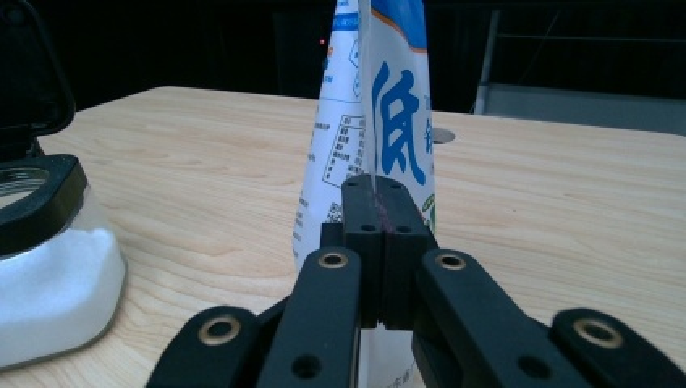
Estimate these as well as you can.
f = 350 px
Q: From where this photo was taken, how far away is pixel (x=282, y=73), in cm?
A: 150.9 centimetres
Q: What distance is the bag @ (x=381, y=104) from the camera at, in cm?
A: 11.5 centimetres
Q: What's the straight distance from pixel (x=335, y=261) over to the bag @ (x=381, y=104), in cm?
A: 6.1 centimetres
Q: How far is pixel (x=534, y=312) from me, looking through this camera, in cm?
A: 18.6 centimetres
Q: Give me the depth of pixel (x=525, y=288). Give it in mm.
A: 200 millimetres
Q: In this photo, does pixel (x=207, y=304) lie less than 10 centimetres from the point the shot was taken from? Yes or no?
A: no
